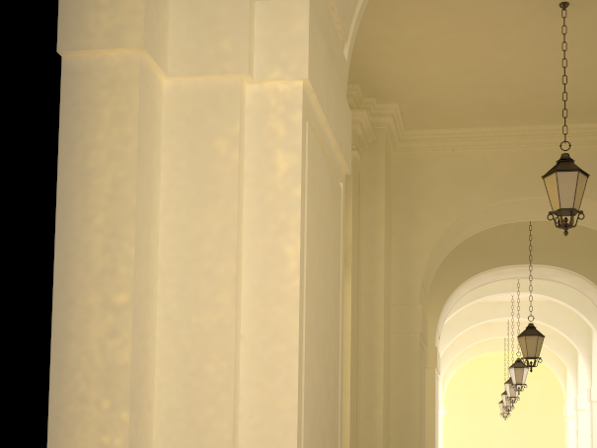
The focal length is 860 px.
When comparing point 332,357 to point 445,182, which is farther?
point 445,182

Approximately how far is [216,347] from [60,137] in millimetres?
1235

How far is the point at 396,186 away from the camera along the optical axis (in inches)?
525

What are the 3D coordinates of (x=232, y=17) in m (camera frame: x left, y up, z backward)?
(0.32, 1.01, -4.69)

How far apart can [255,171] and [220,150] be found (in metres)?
0.20

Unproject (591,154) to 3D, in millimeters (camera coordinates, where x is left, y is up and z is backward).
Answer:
(-4312, 1033, -12859)

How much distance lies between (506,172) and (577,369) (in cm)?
1764

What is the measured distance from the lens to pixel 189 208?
4.50m

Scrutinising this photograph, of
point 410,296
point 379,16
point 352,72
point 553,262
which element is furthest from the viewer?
point 553,262

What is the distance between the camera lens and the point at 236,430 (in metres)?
4.21

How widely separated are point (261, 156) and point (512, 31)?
6.61m

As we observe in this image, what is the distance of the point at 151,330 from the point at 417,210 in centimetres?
925

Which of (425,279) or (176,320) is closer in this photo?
(176,320)

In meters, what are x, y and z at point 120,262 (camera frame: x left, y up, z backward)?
(0.83, -0.19, -4.17)

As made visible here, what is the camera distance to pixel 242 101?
4.64 metres

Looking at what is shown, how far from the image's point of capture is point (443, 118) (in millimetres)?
12854

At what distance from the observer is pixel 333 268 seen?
5376 mm

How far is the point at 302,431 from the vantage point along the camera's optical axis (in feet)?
14.2

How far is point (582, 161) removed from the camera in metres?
12.9

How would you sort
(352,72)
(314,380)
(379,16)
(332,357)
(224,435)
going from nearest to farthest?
(224,435) < (314,380) < (332,357) < (379,16) < (352,72)

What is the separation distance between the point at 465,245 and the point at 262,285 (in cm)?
1349

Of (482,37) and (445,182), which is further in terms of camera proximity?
(445,182)

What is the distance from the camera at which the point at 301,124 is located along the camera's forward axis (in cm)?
461
